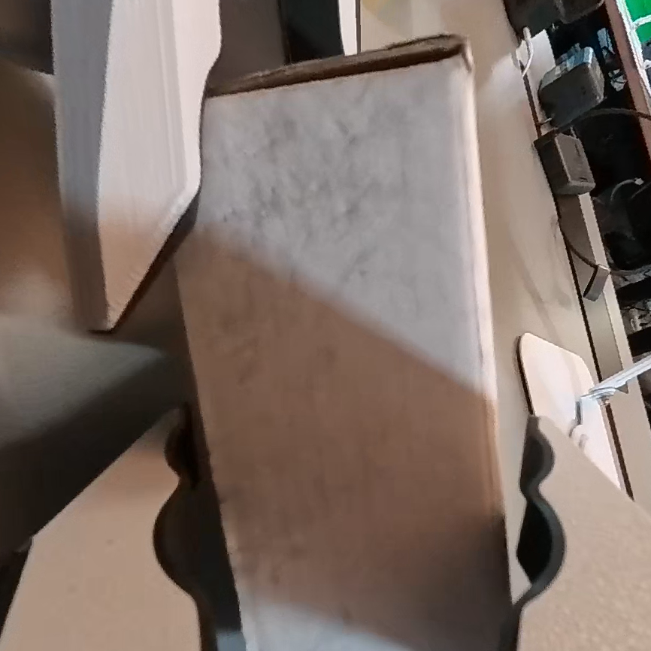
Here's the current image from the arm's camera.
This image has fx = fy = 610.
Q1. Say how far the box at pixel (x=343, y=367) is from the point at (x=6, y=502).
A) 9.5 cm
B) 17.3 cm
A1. A

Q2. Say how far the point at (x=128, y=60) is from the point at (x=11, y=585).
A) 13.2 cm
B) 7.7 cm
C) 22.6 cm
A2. B

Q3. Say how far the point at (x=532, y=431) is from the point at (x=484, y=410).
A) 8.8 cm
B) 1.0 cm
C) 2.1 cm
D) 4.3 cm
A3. C

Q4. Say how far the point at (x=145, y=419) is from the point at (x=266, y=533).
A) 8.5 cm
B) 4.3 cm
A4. A

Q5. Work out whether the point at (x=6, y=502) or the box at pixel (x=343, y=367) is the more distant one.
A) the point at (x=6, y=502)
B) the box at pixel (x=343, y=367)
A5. A

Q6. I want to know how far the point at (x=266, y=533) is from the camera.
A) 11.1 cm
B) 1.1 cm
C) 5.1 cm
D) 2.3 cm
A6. A

